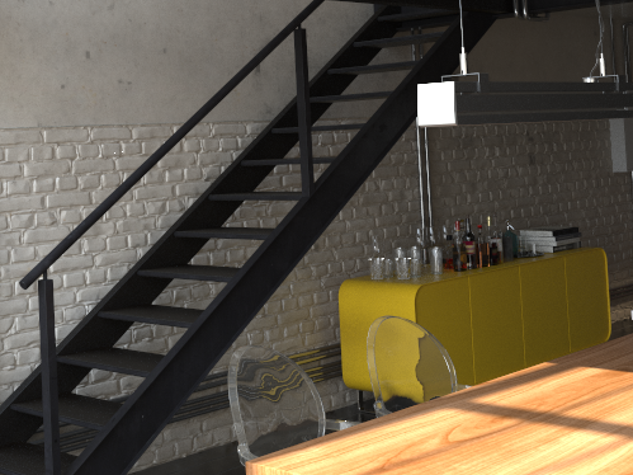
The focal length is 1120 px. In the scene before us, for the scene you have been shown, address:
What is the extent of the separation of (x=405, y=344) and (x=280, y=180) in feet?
8.00

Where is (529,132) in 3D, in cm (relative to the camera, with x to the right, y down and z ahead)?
(159, -78, 847)

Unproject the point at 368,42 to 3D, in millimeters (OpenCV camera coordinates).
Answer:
(306, -1132, 6500)

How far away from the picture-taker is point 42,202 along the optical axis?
17.2ft

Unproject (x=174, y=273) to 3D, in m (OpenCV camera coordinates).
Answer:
(-0.66, 0.17, 5.23)

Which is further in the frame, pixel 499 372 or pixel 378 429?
pixel 499 372

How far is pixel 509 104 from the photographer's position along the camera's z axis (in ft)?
10.5

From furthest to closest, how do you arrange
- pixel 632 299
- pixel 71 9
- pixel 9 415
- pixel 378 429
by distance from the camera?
1. pixel 632 299
2. pixel 71 9
3. pixel 9 415
4. pixel 378 429

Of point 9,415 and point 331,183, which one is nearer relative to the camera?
point 9,415

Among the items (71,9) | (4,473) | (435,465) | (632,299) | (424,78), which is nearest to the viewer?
(435,465)

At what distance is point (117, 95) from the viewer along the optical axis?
5547 millimetres

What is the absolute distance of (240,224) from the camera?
622 centimetres

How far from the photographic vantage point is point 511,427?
11.3ft

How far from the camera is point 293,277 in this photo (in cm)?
656

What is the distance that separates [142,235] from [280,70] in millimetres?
1381

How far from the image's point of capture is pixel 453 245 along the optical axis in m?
6.87

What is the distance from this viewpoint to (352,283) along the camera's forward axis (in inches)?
262

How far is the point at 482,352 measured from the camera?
22.4ft

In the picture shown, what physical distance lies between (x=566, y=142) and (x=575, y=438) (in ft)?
19.2

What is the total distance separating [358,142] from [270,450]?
7.37 feet

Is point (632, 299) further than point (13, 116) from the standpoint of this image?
Yes

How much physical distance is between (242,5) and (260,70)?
38 centimetres

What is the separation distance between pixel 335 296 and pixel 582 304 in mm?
1882
